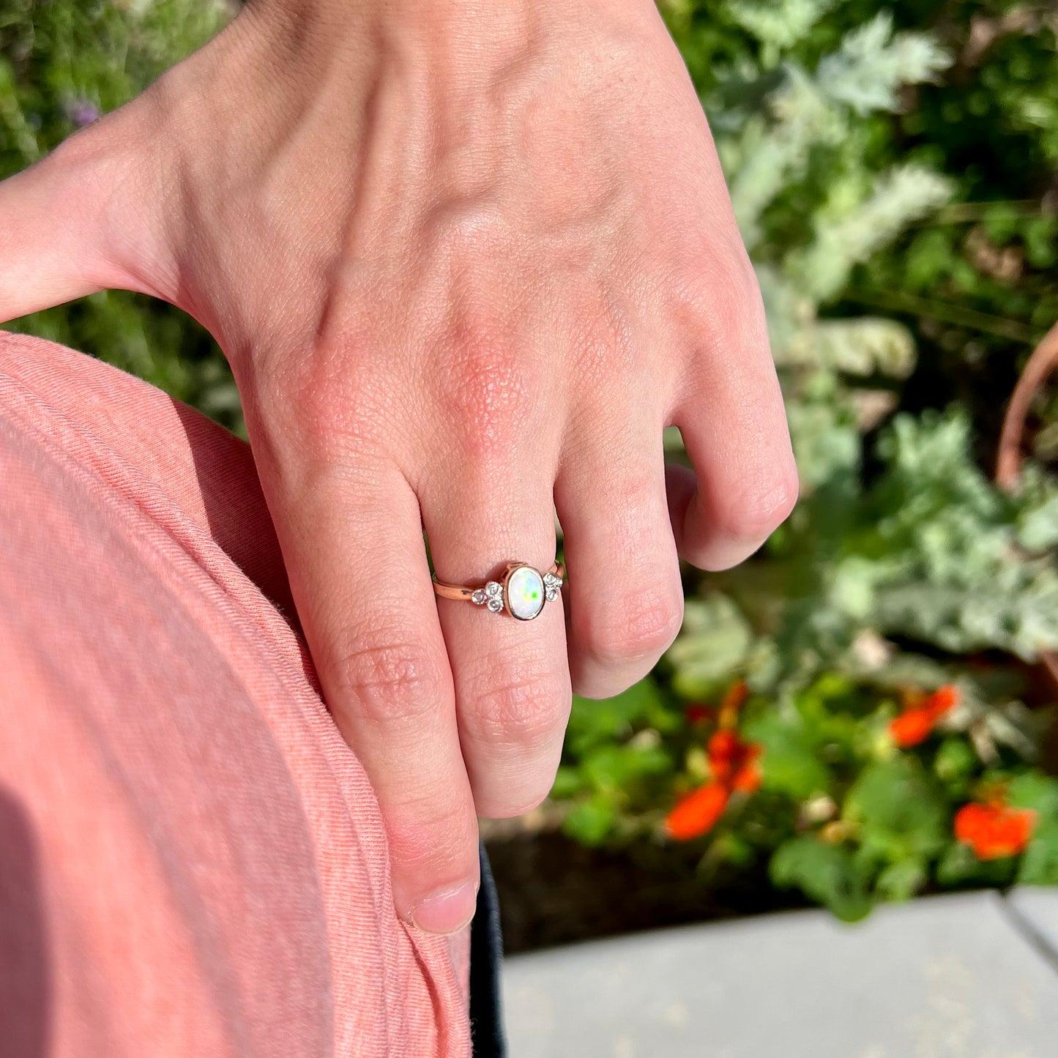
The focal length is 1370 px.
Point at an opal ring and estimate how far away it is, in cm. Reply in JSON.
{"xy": [510, 591], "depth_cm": 20.7}
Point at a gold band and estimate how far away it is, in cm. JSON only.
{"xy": [472, 589], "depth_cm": 20.8}
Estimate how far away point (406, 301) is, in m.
0.22
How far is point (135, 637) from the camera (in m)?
0.18
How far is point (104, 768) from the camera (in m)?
0.17
